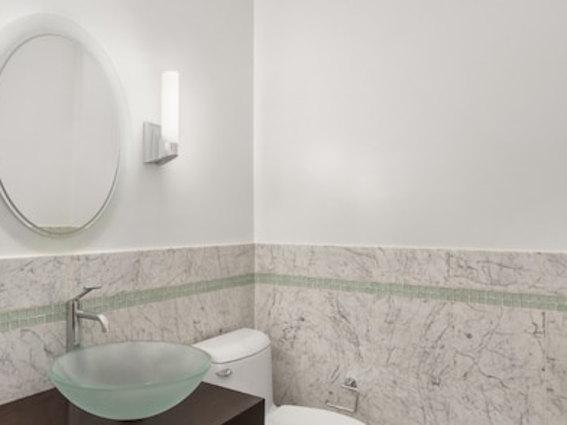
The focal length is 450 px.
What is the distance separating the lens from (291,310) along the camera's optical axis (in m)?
2.20

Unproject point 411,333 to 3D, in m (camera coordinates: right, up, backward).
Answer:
(0.51, -0.50, -1.95)

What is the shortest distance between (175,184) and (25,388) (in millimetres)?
921

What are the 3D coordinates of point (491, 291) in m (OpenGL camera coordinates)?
(0.77, -0.30, -1.83)

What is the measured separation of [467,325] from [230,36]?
1647 mm

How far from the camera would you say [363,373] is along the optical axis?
6.66 ft

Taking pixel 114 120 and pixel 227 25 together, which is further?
pixel 227 25

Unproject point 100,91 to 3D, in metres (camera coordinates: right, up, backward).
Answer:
(-0.62, 0.41, -1.47)

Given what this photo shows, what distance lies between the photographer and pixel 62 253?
1326 mm

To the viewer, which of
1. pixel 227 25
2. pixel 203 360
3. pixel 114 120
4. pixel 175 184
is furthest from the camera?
pixel 227 25

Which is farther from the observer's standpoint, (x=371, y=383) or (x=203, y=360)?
(x=371, y=383)

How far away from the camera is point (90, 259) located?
1.40m

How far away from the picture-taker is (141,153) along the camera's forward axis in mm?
1658

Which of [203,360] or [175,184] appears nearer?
[203,360]

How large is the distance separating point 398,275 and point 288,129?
2.83ft

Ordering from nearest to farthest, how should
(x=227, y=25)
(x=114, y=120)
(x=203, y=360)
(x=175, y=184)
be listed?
(x=203, y=360) → (x=114, y=120) → (x=175, y=184) → (x=227, y=25)

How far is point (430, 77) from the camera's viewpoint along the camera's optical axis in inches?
77.5

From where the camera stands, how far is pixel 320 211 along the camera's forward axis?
85.5 inches

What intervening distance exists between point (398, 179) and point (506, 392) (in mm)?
896

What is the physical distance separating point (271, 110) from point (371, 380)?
53.3 inches

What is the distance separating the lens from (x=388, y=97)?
2.04m

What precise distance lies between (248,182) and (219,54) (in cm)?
63

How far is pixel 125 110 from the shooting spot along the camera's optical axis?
1577 mm
